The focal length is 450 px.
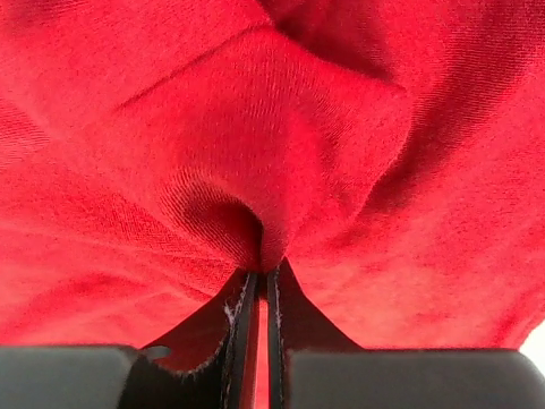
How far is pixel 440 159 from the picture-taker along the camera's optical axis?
0.493ft

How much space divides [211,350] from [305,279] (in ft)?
0.424

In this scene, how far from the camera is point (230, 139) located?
127 millimetres

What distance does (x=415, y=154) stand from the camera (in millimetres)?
151

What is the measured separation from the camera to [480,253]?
0.615 ft

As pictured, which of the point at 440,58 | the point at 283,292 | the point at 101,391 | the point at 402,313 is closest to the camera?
the point at 101,391

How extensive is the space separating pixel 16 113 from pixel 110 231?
0.167ft

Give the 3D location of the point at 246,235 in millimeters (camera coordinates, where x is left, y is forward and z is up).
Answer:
(8, 138, -9)

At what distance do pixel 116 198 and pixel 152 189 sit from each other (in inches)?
1.15

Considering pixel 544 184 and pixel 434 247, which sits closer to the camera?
pixel 544 184

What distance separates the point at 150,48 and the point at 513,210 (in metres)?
0.142

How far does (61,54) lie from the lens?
13.2 cm

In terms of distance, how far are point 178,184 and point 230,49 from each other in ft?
0.137

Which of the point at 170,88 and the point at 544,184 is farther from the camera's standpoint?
the point at 544,184

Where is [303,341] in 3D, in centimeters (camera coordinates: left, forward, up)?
(-0.5, 7.8, -2.4)

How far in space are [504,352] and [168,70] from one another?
4.69 inches

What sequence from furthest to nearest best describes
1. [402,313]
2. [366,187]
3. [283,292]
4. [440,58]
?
[402,313] > [366,187] > [440,58] > [283,292]

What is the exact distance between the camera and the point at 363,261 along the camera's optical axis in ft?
0.611

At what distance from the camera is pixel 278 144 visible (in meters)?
0.127

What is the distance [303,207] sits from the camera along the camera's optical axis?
0.142 meters

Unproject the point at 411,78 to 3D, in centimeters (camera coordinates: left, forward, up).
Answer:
(-4.2, 13.5, 3.8)

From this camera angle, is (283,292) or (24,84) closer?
(283,292)

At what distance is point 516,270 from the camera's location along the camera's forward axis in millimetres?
193
